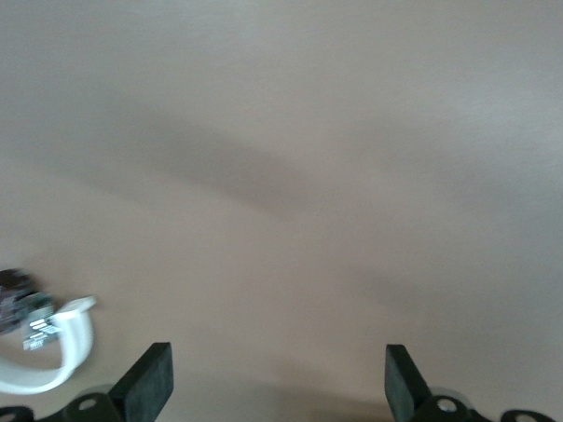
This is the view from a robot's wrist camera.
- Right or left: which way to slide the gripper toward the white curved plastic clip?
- left
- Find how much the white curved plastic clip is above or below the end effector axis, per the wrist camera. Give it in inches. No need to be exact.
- down 5 inches
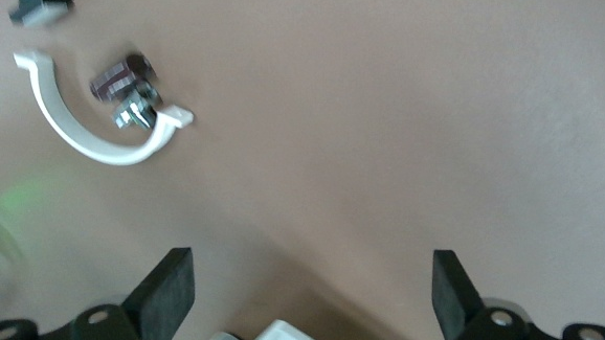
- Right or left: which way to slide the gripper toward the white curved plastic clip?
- left
